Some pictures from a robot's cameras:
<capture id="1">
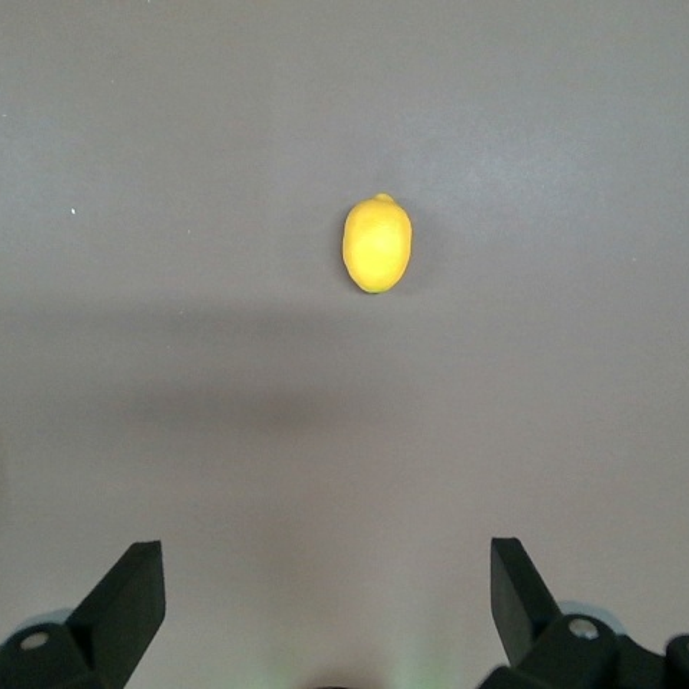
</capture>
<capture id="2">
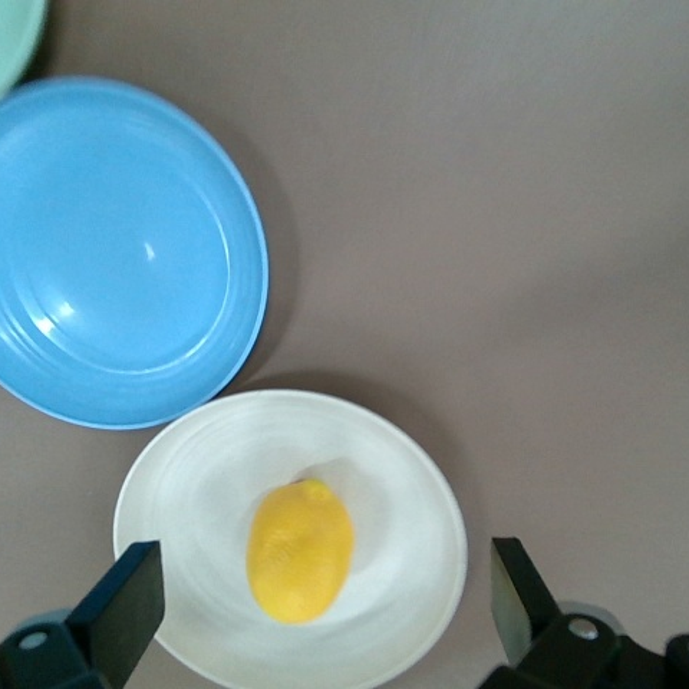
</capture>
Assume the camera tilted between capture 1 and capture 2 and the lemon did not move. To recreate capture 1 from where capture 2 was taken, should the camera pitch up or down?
down
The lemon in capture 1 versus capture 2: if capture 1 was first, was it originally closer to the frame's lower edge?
no
